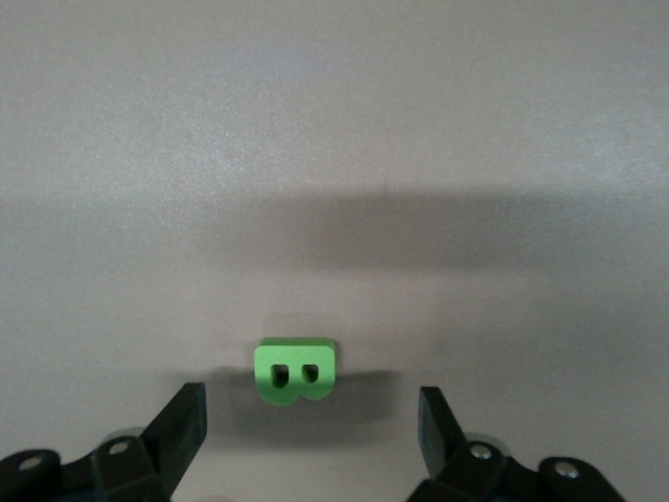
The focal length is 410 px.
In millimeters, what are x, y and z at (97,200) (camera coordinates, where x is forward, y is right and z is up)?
(155, -92, 21)

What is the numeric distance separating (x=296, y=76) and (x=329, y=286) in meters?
0.079

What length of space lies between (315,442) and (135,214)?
11.7 centimetres

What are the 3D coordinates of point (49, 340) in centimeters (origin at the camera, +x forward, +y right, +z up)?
(16.3, -11.7, -3.4)

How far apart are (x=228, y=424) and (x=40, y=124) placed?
13.8 cm

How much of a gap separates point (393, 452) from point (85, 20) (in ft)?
0.670

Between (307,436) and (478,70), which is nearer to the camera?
(478,70)

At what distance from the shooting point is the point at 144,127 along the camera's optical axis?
151 mm

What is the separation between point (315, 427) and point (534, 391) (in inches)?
3.60

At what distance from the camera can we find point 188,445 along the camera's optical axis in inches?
5.36

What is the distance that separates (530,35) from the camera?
145mm

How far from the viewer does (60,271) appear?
15.9 centimetres

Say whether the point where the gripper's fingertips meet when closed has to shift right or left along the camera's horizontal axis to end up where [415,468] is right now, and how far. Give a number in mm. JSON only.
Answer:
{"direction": "right", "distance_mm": 43}

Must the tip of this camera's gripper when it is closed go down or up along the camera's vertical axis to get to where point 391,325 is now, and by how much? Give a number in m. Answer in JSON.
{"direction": "up", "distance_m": 0.034}

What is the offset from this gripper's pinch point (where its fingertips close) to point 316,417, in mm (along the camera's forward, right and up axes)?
(3, 1, -5)

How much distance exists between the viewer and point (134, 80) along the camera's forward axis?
148 mm

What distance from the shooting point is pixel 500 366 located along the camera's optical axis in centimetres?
16.3

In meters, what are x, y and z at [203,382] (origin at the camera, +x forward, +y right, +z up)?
(0.165, -0.055, -0.052)

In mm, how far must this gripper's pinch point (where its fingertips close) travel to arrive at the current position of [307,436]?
14

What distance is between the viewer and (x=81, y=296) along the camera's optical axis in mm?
160

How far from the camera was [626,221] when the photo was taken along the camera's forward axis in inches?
6.07

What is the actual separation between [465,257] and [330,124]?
0.072 metres

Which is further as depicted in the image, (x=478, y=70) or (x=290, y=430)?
(x=290, y=430)

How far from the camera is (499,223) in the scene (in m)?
0.155
